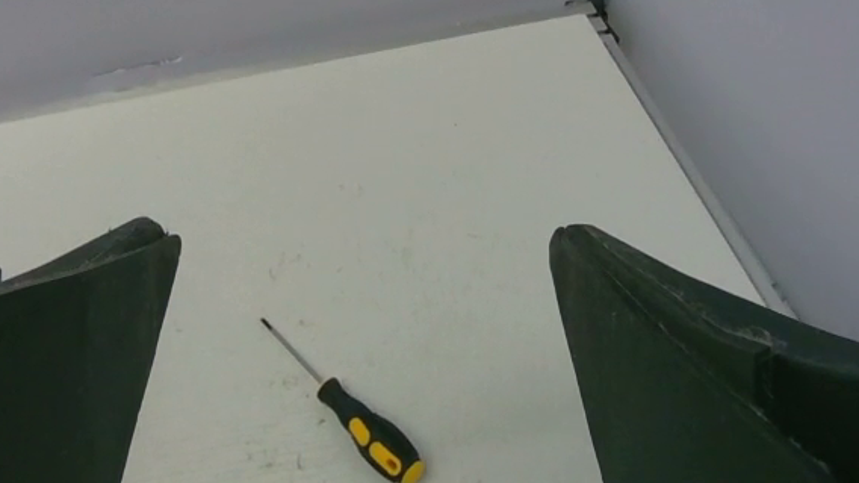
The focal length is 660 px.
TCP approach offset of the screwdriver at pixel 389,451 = 3.0 cm
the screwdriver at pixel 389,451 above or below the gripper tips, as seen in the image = Below
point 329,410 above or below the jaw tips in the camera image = Below
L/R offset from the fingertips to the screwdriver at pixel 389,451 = Right by 1.3 cm
